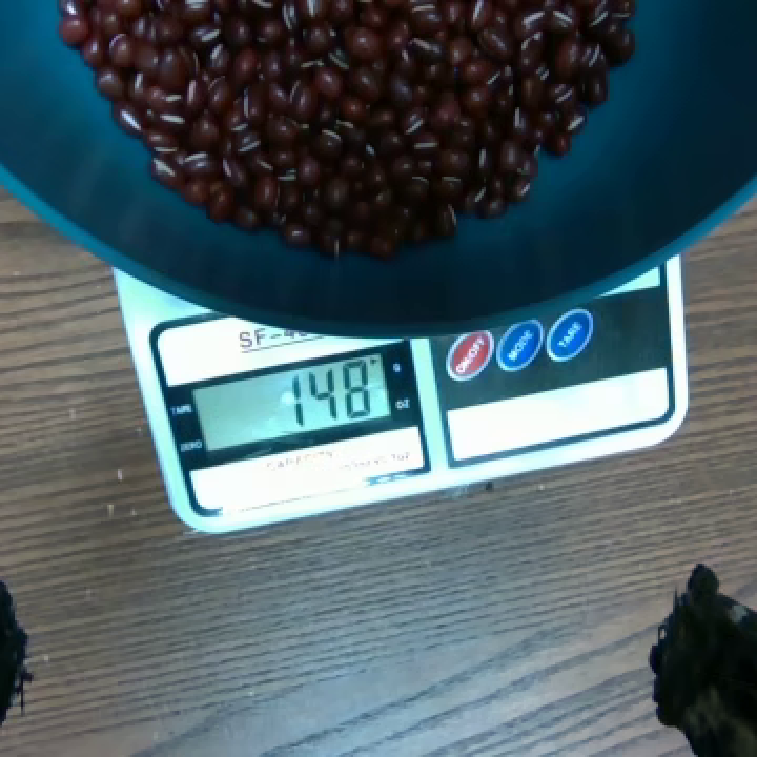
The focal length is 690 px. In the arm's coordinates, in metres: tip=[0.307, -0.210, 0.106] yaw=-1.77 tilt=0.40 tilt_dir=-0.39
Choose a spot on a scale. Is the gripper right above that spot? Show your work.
Scale: pixel (308, 423)
Going straight down, the gripper lands at: (325, 476)
Error right in the picture: about -0.005 m
Error up in the picture: about 0.015 m
Picture right, in the arm's axes = (cos(yaw), sin(yaw)) = (cos(-1.77), sin(-1.77)) = (-0.198, -0.980)
Picture up, in the arm's axes = (-sin(yaw), cos(yaw)) = (0.980, -0.198)
Move = error right * picture right + error up * picture up = -0.005 * (-0.198, -0.980) + 0.015 * (0.980, -0.198) = (0.016, 0.002) m
Target = tip + move = (0.307, -0.210) + (0.016, 0.002) = (0.323, -0.208) m
Length of the move = sqrt(0.016^2 + 0.002^2) = 0.016 m
Lined up (within 0.02 m)? 0.016 < 0.02, so yes
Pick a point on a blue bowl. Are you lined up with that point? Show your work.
Blue bowl: pixel (734, 80)
Going straight down, the gripper lands at: (325, 476)
Error right in the picture: about 0.072 m
Error up in the picture: about 0.087 m
Picture right, in the arm's axes = (cos(yaw), sin(yaw)) = (cos(-1.77), sin(-1.77)) = (-0.198, -0.980)
Picture up, in the arm's axes = (-sin(yaw), cos(yaw)) = (0.980, -0.198)
Move = error right * picture right + error up * picture up = 0.072 * (-0.198, -0.980) + 0.087 * (0.980, -0.198) = (0.071, -0.088) m
Target = tip + move = (0.307, -0.210) + (0.071, -0.088) = (0.378, -0.298) m
Length of the move = sqrt(0.071^2 + (-0.088)^2) = 0.113 m
Lined up (within 0.02 m)? 0.113 >= 0.02, so no
